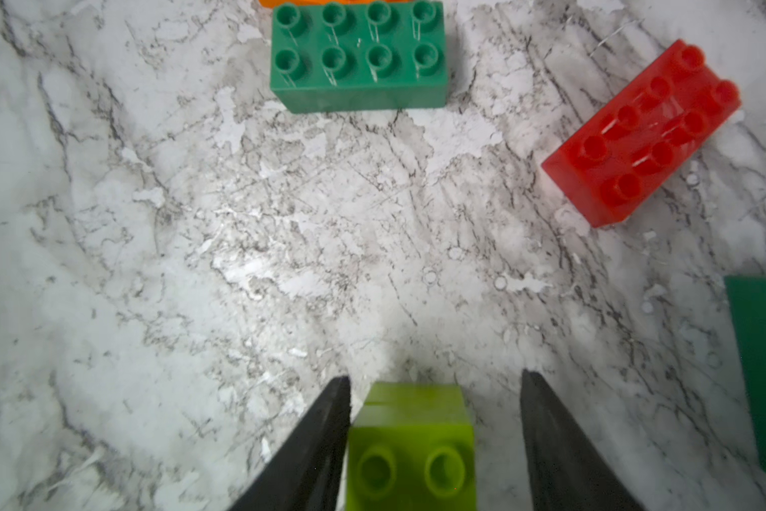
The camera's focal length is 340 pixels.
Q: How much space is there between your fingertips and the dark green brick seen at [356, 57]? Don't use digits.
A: Eleven centimetres
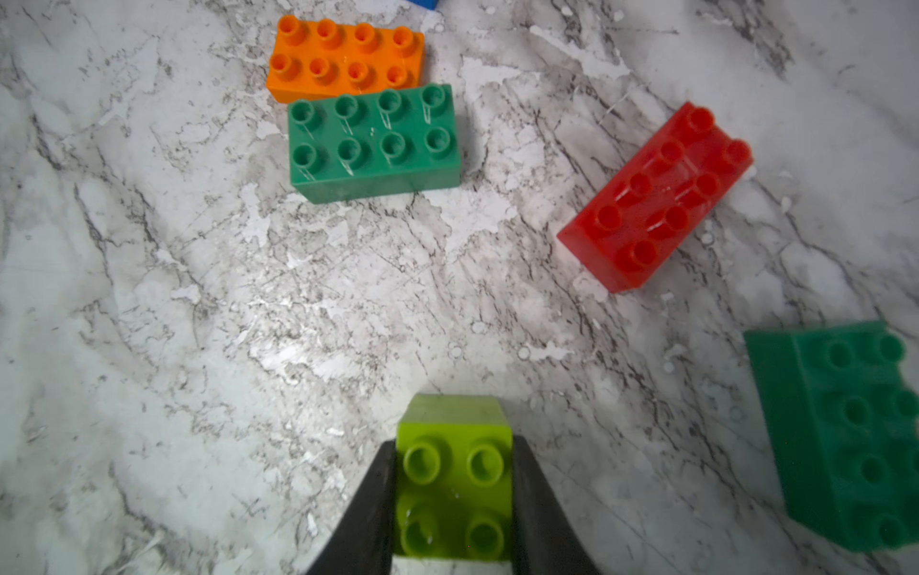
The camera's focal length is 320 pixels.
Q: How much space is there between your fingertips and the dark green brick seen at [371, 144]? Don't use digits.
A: Ten centimetres
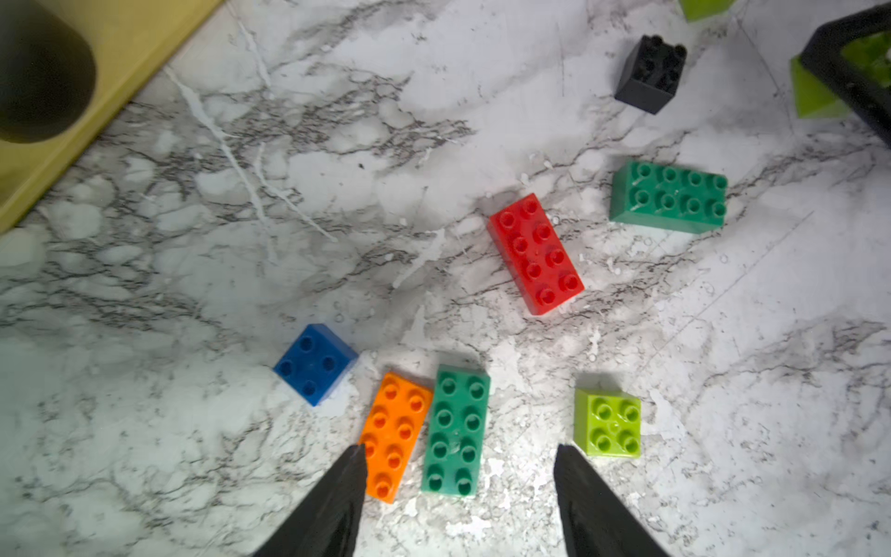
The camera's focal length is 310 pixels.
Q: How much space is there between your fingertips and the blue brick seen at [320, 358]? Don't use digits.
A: Eleven centimetres
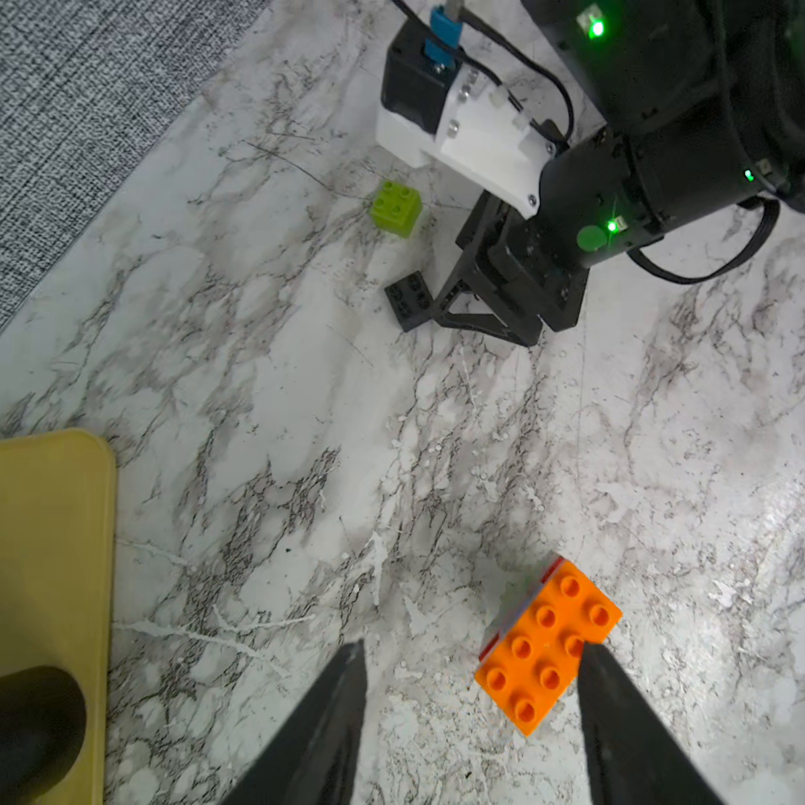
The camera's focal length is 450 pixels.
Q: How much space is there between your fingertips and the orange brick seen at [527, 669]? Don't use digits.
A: Eleven centimetres
